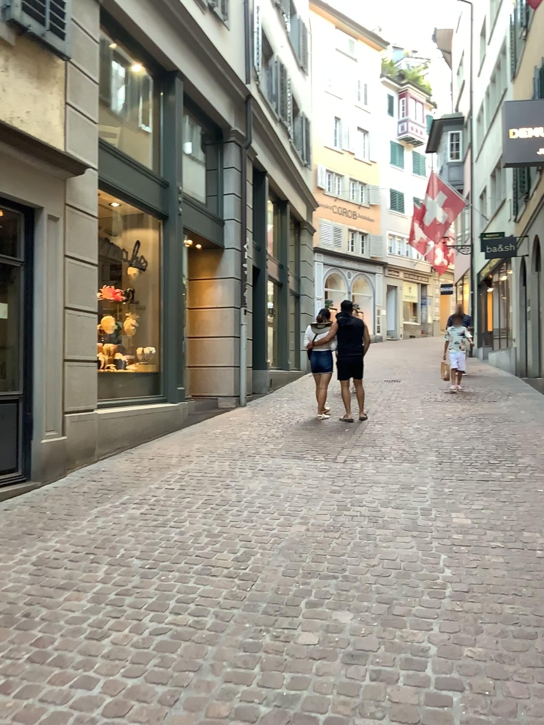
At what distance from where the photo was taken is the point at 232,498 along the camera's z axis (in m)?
4.54

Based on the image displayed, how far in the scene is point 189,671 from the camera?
2.32m

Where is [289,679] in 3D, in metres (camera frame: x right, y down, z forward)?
(0.07, 1.21, 2.24)

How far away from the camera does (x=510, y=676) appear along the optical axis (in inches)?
87.8

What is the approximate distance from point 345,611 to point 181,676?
2.70 feet

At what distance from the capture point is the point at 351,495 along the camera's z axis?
15.0 feet

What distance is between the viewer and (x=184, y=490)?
475 centimetres

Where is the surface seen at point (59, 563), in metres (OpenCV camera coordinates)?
(-1.17, 1.16, 3.36)

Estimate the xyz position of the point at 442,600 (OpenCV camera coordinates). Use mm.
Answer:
(800, 1149, 2820)

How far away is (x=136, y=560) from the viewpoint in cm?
338

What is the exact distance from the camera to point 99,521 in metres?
4.04

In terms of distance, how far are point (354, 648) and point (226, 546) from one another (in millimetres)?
1301

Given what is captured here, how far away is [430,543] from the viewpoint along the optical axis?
354 centimetres

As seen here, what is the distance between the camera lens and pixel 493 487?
4656 millimetres
